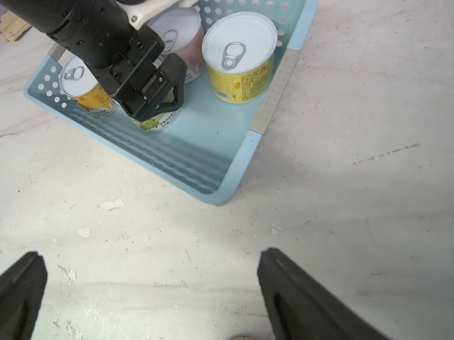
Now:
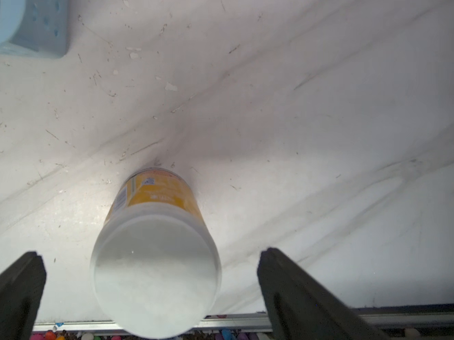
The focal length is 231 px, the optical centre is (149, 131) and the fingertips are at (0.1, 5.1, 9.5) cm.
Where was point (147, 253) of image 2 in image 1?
out of view
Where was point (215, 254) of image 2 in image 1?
out of view
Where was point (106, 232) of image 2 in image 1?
out of view
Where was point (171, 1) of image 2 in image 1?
[318, 206]
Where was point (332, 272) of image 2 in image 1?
out of view
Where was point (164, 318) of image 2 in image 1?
out of view
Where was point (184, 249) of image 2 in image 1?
out of view
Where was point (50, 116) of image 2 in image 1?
[193, 241]
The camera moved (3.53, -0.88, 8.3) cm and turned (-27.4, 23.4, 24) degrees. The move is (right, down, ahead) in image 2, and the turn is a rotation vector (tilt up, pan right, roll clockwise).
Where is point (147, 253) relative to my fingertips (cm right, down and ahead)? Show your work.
Same point in image 1: out of view, so can't triangulate
Depth by eye ≈ 11.3 cm
Right of the camera ≈ -0.1 cm
Down from the camera ≈ 5.6 cm
From the fingertips = (right, down, depth) − fingertips = (-0.1, 5.6, 11.3) − (0.1, 5.1, 9.5) = (-0.2, 0.5, 1.8) cm
Would closing now pinch that exact spot? maybe
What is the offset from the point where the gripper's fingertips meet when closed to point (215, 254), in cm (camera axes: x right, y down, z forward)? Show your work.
Same point in image 1: out of view, so can't triangulate
Depth by eye ≈ 11.4 cm
Right of the camera ≈ 3.3 cm
Down from the camera ≈ 5.7 cm
From the fingertips = (right, down, depth) − fingertips = (3.3, 5.7, 11.4) − (0.1, 5.1, 9.5) = (3.2, 0.6, 1.9) cm
Would closing now pinch that exact spot? maybe
